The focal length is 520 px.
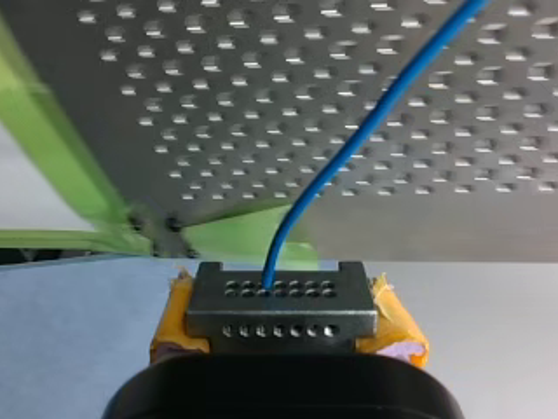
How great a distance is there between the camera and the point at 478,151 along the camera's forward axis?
262 millimetres

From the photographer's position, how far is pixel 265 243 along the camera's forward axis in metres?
0.337

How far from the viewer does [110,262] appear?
15.91 inches

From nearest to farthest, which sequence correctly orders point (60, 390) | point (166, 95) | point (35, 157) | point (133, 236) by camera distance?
point (166, 95)
point (35, 157)
point (133, 236)
point (60, 390)

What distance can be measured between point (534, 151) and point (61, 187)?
0.280 m

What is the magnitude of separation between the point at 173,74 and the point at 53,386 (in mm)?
392

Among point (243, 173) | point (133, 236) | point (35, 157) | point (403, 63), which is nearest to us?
point (403, 63)

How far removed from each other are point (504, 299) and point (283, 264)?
15.8 cm

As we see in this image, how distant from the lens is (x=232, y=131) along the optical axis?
0.920ft

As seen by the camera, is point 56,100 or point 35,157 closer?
point 56,100

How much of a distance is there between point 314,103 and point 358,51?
3.5 cm

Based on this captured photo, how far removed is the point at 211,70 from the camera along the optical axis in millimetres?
252

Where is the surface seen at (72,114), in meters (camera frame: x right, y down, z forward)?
(-0.114, -0.052, 0.290)

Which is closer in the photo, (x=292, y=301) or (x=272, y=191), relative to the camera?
(x=292, y=301)

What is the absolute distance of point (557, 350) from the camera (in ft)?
1.384

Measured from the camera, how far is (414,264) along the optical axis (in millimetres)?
349

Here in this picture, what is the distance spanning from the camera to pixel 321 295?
11.5cm

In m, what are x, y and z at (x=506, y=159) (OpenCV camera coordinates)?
(0.113, -0.025, 0.265)

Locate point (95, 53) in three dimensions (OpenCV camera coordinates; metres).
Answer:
(-0.089, -0.075, 0.255)

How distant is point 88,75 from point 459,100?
18.1 cm

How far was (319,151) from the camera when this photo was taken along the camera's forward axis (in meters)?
0.283

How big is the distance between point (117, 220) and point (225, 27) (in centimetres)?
17.9

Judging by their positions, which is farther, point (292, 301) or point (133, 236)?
point (133, 236)
